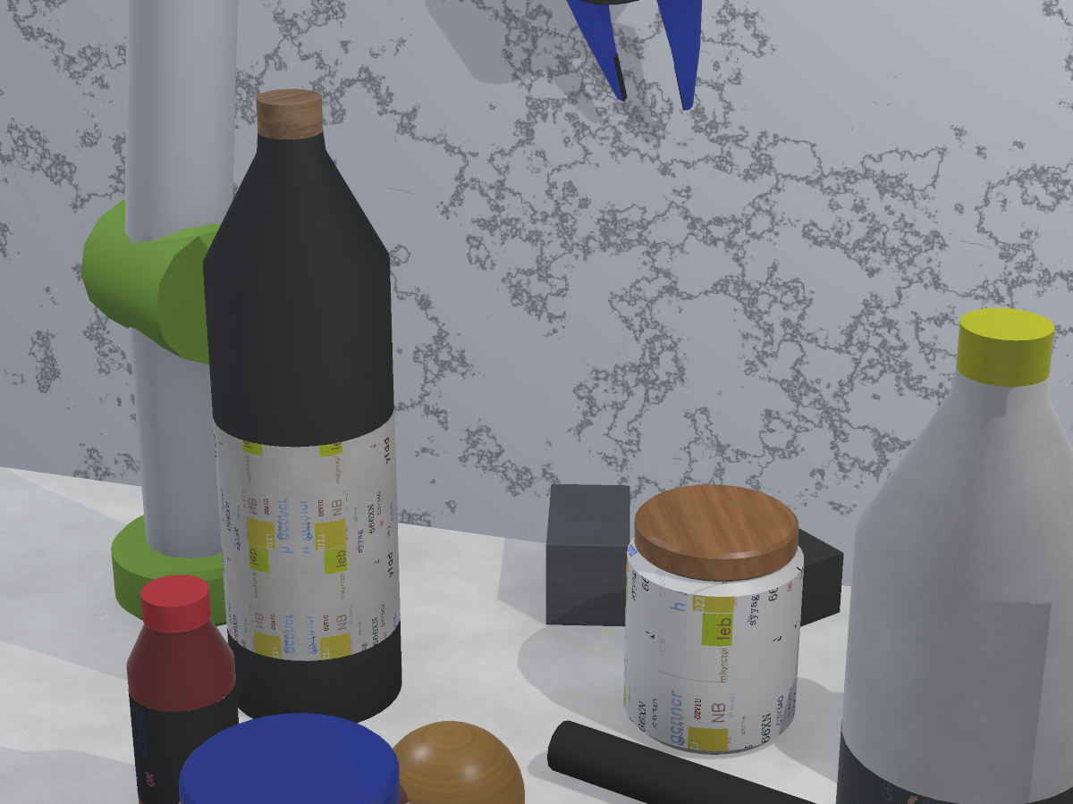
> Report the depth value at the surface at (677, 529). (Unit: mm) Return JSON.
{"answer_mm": 964}
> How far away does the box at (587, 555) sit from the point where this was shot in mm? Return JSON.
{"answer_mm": 1085}
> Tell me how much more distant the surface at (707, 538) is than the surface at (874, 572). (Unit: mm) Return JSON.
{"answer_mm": 284}
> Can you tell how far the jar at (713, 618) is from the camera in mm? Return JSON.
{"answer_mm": 949}
